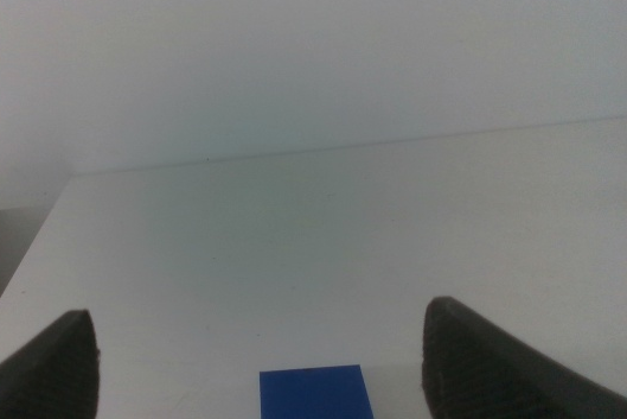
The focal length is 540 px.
**Question:** To center the gripper on the blue cube, go left or right?
**Answer:** right

**Question:** Which vertical way does the arm shift, in its camera's picture, to aim straight at the blue cube?
**Answer:** down

**Question:** Is the blue cube still farther away than 20 cm along the line the tool tip is pointing?
**Answer:** no

